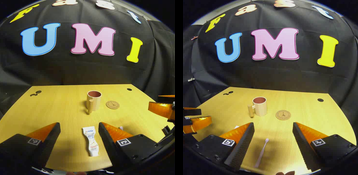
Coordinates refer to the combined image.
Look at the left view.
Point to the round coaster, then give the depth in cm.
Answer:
(112, 104), 46.6 cm

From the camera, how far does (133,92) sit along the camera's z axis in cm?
64.6

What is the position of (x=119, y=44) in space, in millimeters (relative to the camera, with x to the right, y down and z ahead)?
(280, -411, 532)

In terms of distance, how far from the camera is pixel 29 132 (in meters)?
0.22

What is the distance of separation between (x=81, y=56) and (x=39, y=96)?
0.47m

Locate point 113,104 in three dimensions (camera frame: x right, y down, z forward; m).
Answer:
(0.167, 0.121, 0.471)

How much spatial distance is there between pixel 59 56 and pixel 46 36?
22.0cm

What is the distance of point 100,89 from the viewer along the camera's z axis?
25.98 inches

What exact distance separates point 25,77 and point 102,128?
783 millimetres

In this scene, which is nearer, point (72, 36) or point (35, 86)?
point (72, 36)

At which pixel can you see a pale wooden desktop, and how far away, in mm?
[61,107], 417 mm

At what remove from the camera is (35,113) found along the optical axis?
0.34 metres

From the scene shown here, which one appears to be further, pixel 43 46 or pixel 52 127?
pixel 43 46

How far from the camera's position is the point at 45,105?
0.41 metres

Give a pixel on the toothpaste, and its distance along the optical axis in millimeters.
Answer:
(91, 141), 229 millimeters

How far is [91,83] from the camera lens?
0.74m

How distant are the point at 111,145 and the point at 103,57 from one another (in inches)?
25.44

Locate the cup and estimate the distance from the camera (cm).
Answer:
(93, 100), 38.3 cm

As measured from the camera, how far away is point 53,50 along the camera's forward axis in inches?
18.96

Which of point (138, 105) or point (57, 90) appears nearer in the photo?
point (138, 105)

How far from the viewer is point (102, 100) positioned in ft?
1.66
